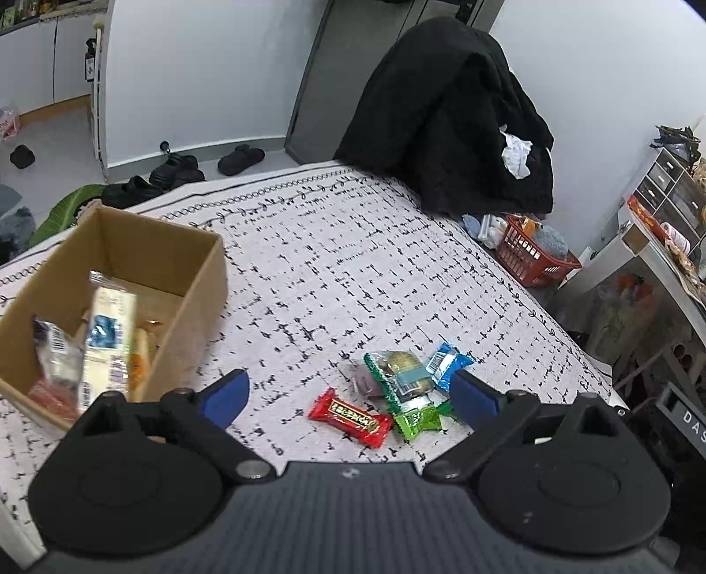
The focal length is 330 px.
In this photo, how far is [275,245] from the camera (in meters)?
0.412

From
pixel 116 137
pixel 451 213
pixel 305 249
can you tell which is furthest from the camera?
pixel 116 137

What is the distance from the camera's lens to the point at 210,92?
1.074 metres

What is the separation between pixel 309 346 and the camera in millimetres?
331

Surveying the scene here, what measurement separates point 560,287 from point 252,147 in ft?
4.669

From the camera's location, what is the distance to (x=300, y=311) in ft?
1.173

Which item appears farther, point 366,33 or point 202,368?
point 366,33

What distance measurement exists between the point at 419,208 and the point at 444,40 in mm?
321

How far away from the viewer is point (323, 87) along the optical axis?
1263 mm

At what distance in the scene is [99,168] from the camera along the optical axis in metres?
1.047

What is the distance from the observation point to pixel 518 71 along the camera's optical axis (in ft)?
2.324

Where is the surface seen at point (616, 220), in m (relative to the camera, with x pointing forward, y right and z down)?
(0.659, 0.724, -0.201)

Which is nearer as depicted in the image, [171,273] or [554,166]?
[171,273]

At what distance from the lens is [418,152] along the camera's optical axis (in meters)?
0.524

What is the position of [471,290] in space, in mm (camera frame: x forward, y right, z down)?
(465, 181, -6)

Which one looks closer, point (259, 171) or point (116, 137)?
point (116, 137)

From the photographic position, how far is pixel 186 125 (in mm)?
1117

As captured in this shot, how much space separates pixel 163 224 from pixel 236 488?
27.5 centimetres

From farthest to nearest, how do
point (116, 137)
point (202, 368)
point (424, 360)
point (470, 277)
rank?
point (116, 137) → point (470, 277) → point (424, 360) → point (202, 368)

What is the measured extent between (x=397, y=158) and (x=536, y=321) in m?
0.367

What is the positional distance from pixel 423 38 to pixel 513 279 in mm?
475

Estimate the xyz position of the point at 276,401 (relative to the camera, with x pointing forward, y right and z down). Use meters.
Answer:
(0.281, -0.066, 0.096)

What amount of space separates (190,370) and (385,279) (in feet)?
0.883
